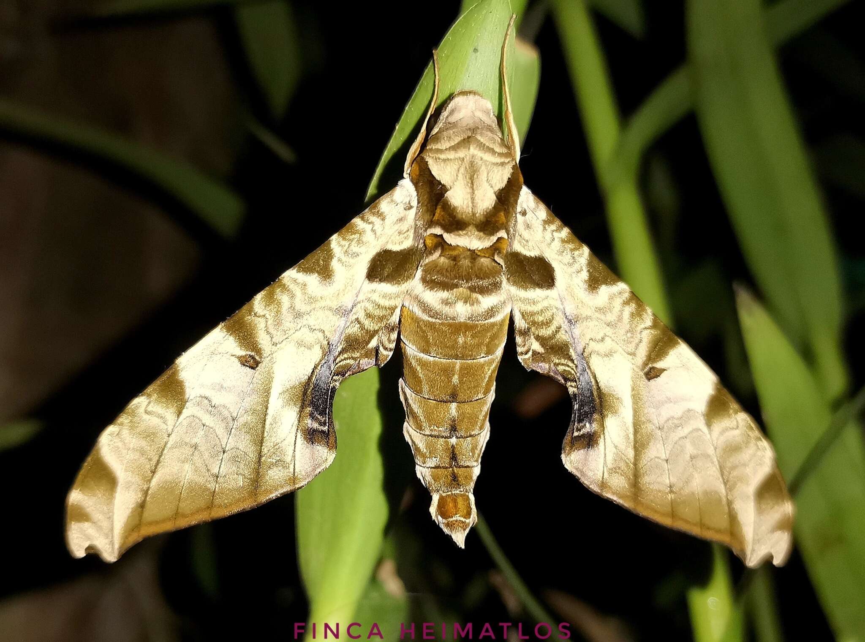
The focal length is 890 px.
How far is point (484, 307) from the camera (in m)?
0.113
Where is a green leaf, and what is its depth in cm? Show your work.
Pixel: (344, 508)
Edge pixels: (311, 635), (368, 370)
Size in the image = √((368 − 311)² + (635 − 370)²) = 271 px
Actual size ≈ 3.2 cm
Distance = focal length × actual size / size in the image = 890 × 3.2 / 271 = 10.5 cm
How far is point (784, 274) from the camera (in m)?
0.122
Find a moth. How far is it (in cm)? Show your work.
Pixel: (450, 368)
Edge pixels: (123, 410), (699, 358)
Size in the image = √((699 − 123)² + (410 − 358)²) = 578 px
Actual size ≈ 7.2 cm
Distance = focal length × actual size / size in the image = 890 × 7.2 / 578 = 11.1 cm
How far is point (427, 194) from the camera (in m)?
0.112
